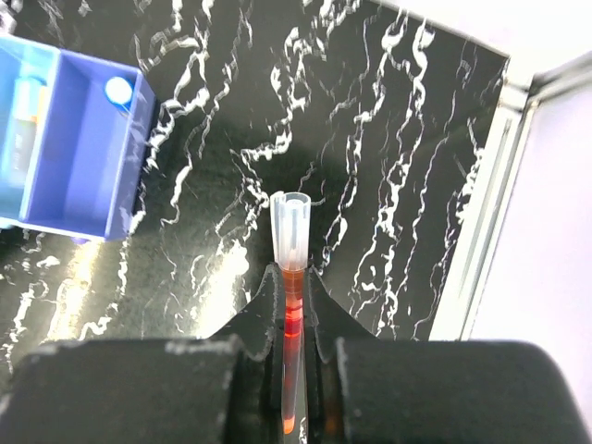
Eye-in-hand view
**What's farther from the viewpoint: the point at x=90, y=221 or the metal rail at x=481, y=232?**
Between the point at x=90, y=221 and the metal rail at x=481, y=232, the more distant from the lens is the metal rail at x=481, y=232.

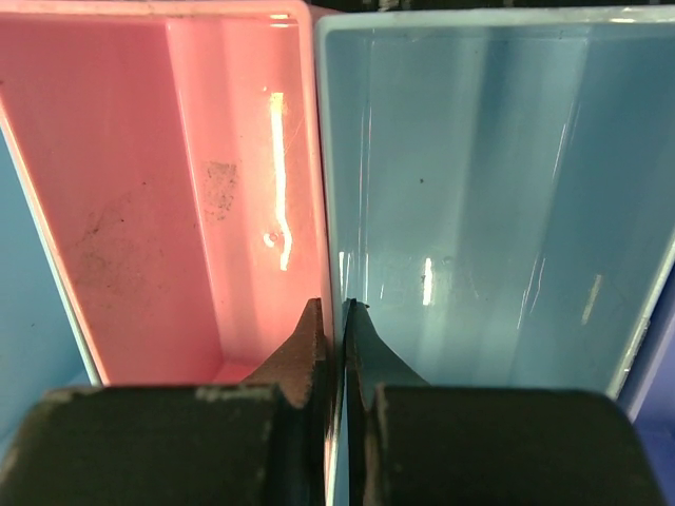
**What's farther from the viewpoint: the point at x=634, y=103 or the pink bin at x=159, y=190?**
Between the point at x=634, y=103 and the pink bin at x=159, y=190, the more distant from the lens is the pink bin at x=159, y=190.

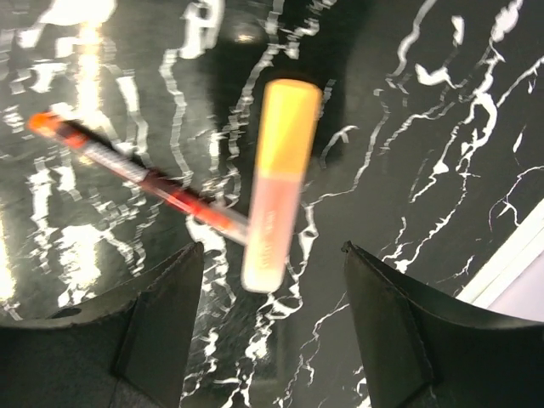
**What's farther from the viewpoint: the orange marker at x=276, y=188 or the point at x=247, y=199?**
Between the orange marker at x=276, y=188 and the point at x=247, y=199, the more distant from the lens is the point at x=247, y=199.

